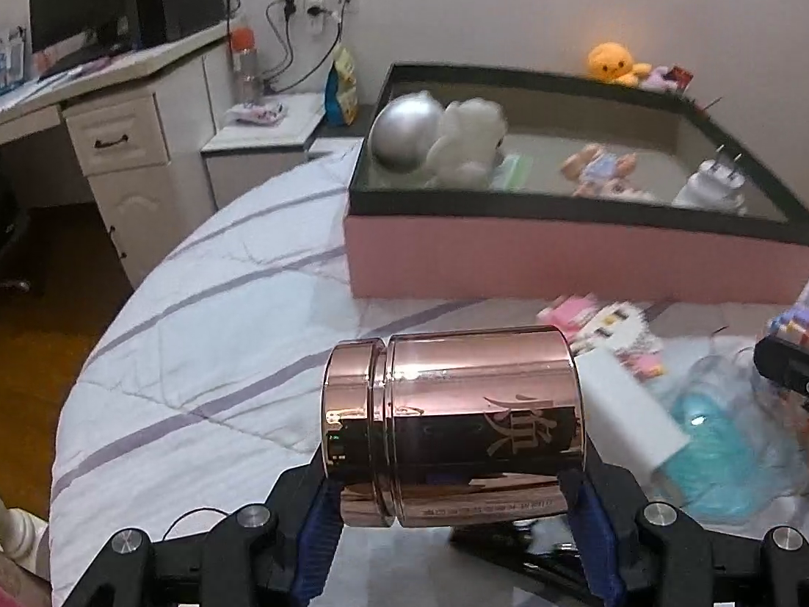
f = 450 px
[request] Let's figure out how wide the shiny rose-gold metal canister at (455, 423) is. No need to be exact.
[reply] About 54 mm.
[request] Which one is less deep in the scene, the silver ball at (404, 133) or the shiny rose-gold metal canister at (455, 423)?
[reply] The shiny rose-gold metal canister.
